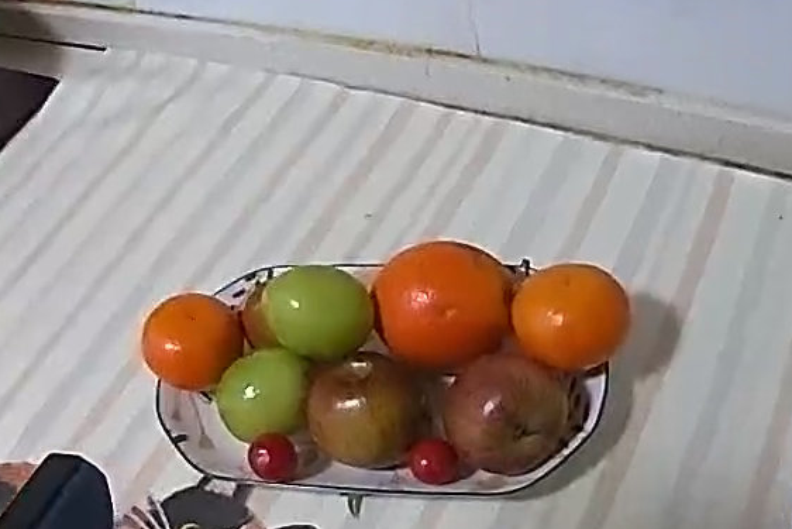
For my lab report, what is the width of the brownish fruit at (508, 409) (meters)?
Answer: Around 0.069 meters
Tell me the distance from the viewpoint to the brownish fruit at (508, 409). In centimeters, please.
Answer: Around 44.1 centimeters
